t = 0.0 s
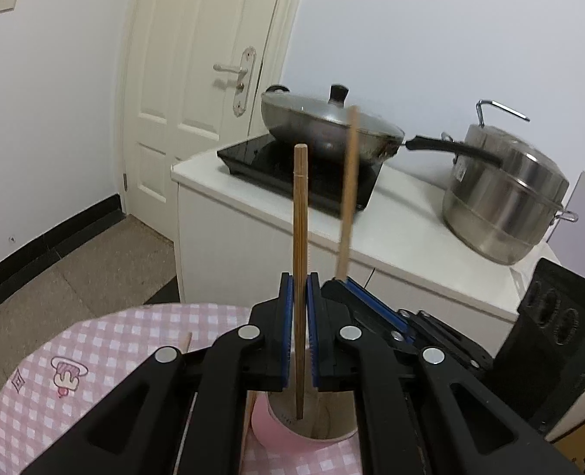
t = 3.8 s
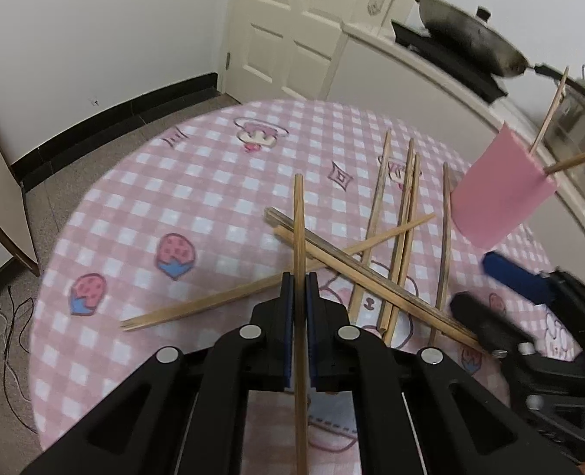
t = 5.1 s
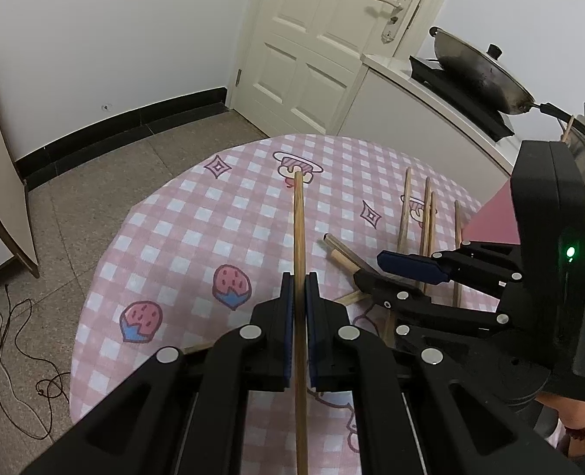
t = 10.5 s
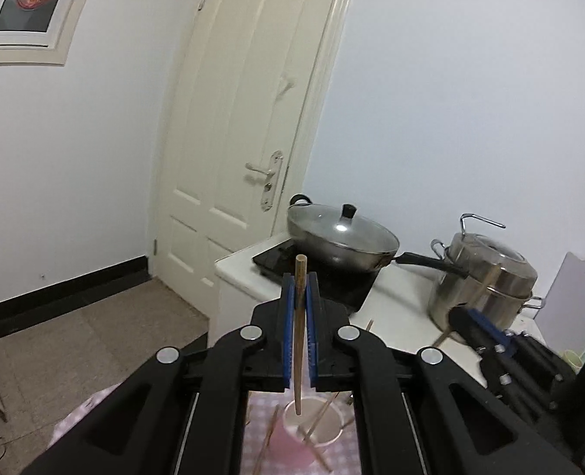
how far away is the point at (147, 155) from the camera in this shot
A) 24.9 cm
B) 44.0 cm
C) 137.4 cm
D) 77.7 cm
C) 137.4 cm
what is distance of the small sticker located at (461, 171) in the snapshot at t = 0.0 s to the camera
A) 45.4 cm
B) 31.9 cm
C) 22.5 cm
A) 45.4 cm
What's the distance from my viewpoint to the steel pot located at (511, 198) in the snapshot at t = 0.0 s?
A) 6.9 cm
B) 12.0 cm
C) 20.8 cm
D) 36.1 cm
D) 36.1 cm
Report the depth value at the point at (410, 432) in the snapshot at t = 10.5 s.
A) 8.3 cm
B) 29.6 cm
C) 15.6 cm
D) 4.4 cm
D) 4.4 cm
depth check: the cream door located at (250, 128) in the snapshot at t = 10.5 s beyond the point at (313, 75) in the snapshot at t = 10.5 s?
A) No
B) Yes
B) Yes
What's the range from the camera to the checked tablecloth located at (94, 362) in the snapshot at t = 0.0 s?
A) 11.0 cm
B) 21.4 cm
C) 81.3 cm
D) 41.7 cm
B) 21.4 cm
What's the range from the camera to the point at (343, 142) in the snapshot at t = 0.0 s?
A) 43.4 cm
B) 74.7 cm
A) 43.4 cm
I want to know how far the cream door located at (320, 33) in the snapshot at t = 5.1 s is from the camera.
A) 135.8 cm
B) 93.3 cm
B) 93.3 cm
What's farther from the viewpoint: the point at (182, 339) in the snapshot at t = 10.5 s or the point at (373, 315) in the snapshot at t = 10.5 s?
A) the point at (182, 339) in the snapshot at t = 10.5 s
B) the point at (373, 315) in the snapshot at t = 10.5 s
A) the point at (182, 339) in the snapshot at t = 10.5 s
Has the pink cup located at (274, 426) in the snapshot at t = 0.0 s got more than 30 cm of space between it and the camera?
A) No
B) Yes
A) No
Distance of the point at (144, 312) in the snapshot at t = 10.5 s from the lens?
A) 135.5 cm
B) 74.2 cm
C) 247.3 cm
A) 135.5 cm
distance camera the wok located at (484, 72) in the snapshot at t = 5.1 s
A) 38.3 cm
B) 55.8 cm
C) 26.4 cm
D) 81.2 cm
A) 38.3 cm
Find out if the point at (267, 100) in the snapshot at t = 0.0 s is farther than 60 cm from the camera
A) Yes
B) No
B) No
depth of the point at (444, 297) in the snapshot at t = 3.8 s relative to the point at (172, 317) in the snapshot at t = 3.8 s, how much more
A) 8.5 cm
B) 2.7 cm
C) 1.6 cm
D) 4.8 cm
D) 4.8 cm
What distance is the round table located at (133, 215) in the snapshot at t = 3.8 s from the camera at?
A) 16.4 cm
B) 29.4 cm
A) 16.4 cm
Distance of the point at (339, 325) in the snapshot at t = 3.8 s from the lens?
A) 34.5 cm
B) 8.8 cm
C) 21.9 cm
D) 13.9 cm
B) 8.8 cm
